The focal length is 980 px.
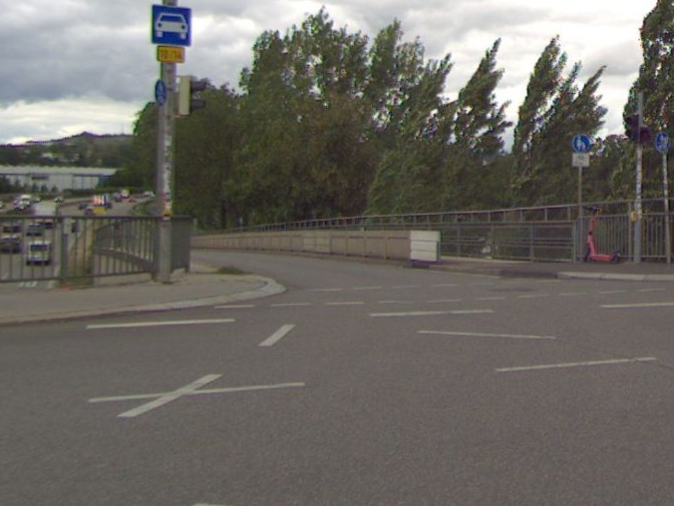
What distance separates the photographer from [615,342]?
29.7 ft

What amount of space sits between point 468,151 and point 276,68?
1594 inches

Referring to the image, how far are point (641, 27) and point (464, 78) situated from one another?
40.3 ft

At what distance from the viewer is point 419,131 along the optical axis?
39815 millimetres

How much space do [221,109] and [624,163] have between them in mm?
59896

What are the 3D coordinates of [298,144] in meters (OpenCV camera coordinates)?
(-1.91, -5.58, 53.97)

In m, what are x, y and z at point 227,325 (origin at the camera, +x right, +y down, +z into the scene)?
(-1.09, 0.72, 11.07)

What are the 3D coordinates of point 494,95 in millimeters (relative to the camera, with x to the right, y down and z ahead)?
(5485, -5398, 34775)

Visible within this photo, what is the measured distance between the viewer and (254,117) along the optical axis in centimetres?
7817

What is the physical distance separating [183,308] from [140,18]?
522cm

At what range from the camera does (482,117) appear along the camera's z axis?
35.7m

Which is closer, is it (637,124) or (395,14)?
(637,124)

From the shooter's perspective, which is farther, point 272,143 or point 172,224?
point 272,143

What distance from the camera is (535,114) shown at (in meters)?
29.9

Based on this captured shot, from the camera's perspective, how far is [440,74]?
4017cm

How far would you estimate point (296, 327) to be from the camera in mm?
10780

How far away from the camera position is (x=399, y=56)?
75470mm

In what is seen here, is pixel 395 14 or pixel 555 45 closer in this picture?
pixel 555 45

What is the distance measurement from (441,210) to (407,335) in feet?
86.4

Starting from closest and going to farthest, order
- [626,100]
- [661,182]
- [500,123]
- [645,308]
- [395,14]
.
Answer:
[645,308]
[661,182]
[626,100]
[500,123]
[395,14]

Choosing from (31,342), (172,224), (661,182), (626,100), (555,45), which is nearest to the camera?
(31,342)

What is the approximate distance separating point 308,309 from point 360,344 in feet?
9.36

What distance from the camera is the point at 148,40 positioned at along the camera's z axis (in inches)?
637
